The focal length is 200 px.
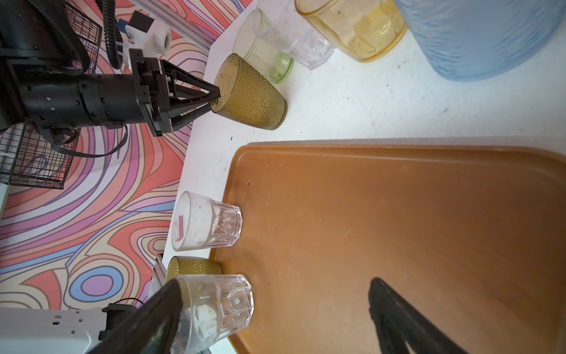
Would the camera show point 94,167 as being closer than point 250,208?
No

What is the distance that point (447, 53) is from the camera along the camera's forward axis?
0.427ft

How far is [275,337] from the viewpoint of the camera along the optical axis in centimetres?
23.4

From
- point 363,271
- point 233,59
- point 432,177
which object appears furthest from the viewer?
point 233,59

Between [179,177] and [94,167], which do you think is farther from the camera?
[179,177]

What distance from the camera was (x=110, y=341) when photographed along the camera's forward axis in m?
0.061

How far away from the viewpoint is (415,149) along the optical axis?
0.159m

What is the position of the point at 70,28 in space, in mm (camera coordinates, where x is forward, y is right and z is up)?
(211, -214, 148)

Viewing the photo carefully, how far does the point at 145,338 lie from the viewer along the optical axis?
69 millimetres

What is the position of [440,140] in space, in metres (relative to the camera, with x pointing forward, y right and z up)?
(0.156, 0.134, 0.027)

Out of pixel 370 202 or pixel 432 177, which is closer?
pixel 432 177

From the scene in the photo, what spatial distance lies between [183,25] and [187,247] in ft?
2.353

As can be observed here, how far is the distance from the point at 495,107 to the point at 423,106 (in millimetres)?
43

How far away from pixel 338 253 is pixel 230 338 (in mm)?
209

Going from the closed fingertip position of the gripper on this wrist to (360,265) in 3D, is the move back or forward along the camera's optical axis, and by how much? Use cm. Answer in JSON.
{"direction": "forward", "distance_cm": 8.5}

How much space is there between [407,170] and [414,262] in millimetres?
68

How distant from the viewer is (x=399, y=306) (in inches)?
2.85

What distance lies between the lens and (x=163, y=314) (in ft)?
0.259

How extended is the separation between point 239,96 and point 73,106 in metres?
0.184

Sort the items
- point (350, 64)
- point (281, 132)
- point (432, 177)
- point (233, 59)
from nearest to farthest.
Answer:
point (432, 177) < point (350, 64) < point (233, 59) < point (281, 132)

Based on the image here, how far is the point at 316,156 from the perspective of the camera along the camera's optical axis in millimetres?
242

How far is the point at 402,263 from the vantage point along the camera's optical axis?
0.512ft

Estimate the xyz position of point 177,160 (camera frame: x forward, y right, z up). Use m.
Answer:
(0.708, -0.334, 0.053)

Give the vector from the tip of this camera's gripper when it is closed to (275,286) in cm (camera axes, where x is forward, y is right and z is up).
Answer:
(15.6, 0.6, -8.0)

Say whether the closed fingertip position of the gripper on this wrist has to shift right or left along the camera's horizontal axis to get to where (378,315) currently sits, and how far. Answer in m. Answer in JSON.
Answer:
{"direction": "right", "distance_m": 0.048}

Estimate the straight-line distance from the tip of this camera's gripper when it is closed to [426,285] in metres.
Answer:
0.126

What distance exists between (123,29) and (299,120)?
0.252 metres
